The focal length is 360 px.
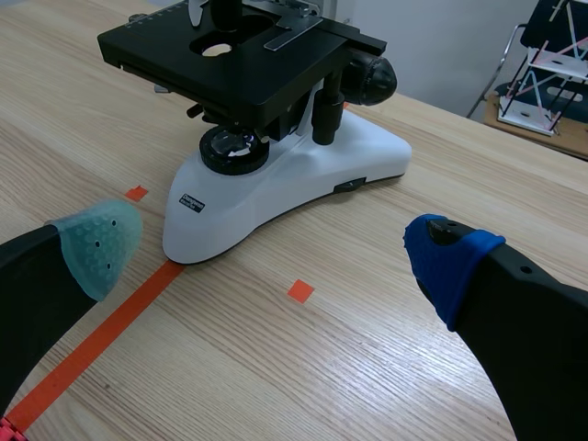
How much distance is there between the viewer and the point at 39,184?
1.304 ft

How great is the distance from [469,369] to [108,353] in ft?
0.986

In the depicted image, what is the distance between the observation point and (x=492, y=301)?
0.083 m

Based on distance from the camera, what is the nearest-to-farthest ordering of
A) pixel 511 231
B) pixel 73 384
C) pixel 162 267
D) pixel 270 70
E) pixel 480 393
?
pixel 270 70 → pixel 73 384 → pixel 480 393 → pixel 162 267 → pixel 511 231

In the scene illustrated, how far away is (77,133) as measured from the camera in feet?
1.498

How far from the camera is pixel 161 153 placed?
1.457 feet

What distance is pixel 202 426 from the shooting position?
0.261 meters

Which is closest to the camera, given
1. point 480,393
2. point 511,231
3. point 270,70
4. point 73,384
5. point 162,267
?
point 270,70

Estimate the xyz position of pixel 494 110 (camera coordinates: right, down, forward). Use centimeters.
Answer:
(60.4, -33.5, 110.4)

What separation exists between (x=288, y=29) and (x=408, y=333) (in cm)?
27.2

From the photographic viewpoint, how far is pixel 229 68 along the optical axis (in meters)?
0.227

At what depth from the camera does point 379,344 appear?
12.30 inches

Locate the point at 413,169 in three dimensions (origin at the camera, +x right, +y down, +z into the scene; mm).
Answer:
(147, -63, 464)

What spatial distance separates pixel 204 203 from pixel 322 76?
149mm

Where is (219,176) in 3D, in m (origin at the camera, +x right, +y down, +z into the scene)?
(-0.073, -0.038, 0.326)

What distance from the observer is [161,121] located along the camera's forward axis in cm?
48.5

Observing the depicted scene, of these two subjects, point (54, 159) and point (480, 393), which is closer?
point (480, 393)

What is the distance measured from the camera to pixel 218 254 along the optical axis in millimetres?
339

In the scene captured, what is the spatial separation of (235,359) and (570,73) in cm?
111.8

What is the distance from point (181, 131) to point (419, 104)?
36.4 centimetres

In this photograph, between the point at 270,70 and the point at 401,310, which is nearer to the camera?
the point at 270,70

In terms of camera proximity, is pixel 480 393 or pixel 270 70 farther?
pixel 480 393

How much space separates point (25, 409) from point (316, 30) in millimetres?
353
